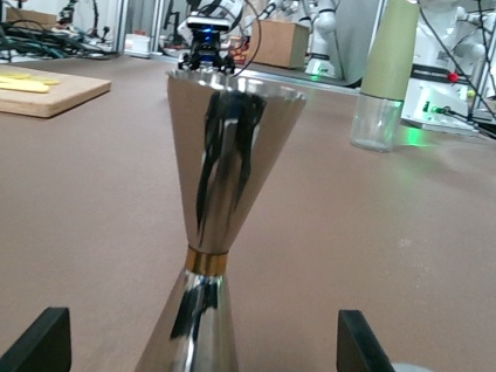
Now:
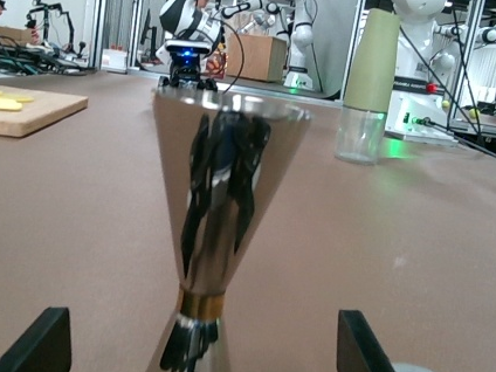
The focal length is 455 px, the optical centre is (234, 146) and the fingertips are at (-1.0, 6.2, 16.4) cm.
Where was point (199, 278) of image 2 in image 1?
[206, 238]
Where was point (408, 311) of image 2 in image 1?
[411, 291]
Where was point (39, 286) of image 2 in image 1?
[60, 255]
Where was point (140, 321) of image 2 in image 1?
[155, 284]
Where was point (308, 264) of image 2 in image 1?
[316, 243]
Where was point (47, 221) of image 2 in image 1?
[71, 195]
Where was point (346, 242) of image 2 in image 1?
[355, 224]
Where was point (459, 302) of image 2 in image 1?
[462, 285]
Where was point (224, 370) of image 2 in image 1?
[226, 331]
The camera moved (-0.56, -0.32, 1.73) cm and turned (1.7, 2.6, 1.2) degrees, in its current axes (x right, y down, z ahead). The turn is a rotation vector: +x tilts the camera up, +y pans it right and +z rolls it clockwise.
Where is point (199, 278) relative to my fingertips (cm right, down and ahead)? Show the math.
Match in image 1: (206, 238)
Lens distortion: small
With the camera's turn undone = (206, 238) rotated by (-1.7, -2.6, -1.2) degrees = (187, 253)
Disparity in y = 253 - 278 = -25 px
Pixels from centre = 253 - 146 = 107 px
Depth = (focal length × move down - pixels from centre × move ahead) / disparity = (455 × (-0.32) - 107 × 1.73) / (-25) = (-145.6 - 185.11) / (-25) = -330.71 / (-25) = 13.2 cm
Right of the camera = (x - centre x) × depth / focal length = (199 - 234) × 13.2 / 455 = -1.0 cm
Down from the camera = (y - centre y) × depth / focal length = (278 - 146) × 13.2 / 455 = 3.8 cm
Offset = (right, down, depth) - fingertips = (-1.0, 3.8, 13.2) - (-1.0, 6.2, 16.4) = (0.0, -2.4, -3.2) cm
Between the fingers? no
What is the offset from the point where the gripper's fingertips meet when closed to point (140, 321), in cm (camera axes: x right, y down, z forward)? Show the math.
Match in image 1: (155, 284)
Lens distortion: small
With the camera's turn undone = (155, 284) rotated by (-1.7, -2.6, -1.2) degrees = (136, 302)
Disparity in y = 302 - 321 = -19 px
Pixels from centre = 302 - 146 = 156 px
Depth = (focal length × move down - pixels from centre × move ahead) / disparity = (455 × (-0.32) - 156 × 1.73) / (-19) = (-145.6 - 269.88) / (-19) = -415.48 / (-19) = 21.9 cm
Right of the camera = (x - centre x) × depth / focal length = (140 - 234) × 21.9 / 455 = -4.5 cm
Down from the camera = (y - centre y) × depth / focal length = (321 - 146) × 21.9 / 455 = 8.4 cm
Offset = (right, down, depth) - fingertips = (-4.5, 8.4, 21.9) - (-1.0, 6.2, 16.4) = (-3.5, 2.2, 5.5) cm
Between the fingers? no
